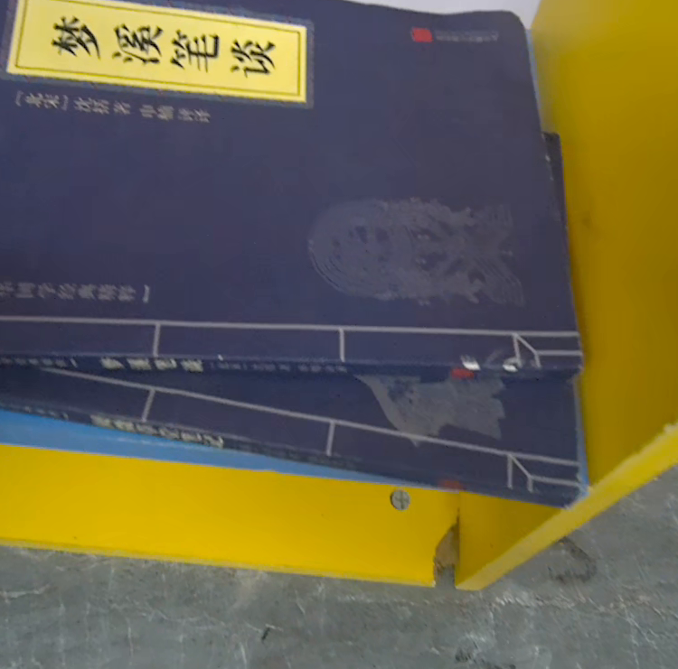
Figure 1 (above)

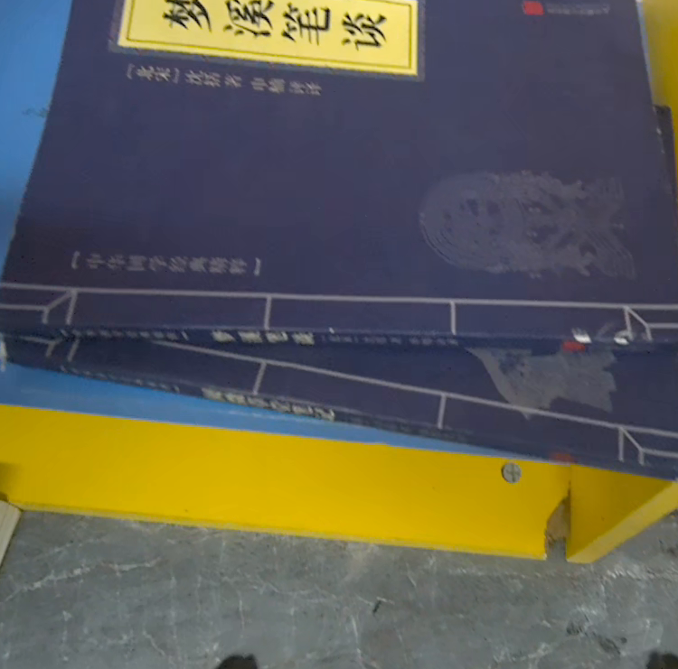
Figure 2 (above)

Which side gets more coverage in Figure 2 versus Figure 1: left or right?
left
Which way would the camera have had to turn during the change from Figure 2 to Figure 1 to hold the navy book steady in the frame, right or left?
left
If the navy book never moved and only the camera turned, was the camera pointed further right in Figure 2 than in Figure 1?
no
